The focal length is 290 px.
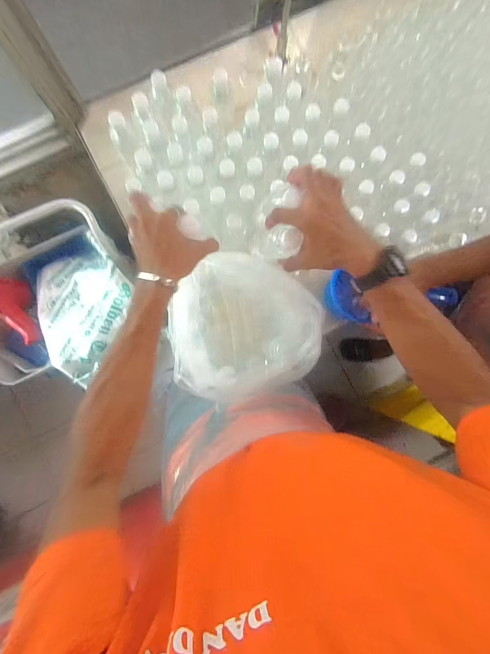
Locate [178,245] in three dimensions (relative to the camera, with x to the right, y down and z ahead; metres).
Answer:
(-0.091, -0.112, 0.397)

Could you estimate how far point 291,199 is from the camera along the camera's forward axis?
15.31 inches

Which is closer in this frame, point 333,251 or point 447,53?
point 333,251

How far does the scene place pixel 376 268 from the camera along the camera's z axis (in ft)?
1.209

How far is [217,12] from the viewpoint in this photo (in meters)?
2.014

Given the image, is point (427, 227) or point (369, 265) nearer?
point (369, 265)

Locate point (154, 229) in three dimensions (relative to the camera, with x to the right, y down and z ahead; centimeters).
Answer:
(-12.0, -13.0, 38.3)

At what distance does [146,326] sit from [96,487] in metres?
0.182

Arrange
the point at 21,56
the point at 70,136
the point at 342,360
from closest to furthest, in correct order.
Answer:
the point at 21,56 → the point at 70,136 → the point at 342,360

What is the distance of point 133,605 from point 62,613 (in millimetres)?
48

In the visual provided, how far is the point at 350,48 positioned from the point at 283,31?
0.487 feet

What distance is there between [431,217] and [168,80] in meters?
0.579

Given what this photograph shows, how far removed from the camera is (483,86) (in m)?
0.612

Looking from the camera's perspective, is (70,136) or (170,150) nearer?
(170,150)

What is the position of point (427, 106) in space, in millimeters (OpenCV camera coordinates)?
(378, -456, 607)

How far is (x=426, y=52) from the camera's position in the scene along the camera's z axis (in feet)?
1.991

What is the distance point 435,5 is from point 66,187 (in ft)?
3.205

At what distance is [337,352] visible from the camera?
4.918 feet

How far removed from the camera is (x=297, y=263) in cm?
42.3

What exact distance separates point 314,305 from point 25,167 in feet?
2.838

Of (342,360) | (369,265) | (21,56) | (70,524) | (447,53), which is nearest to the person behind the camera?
(70,524)

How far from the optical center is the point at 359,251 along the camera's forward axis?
0.372 metres

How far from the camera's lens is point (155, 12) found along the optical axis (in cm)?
194.0
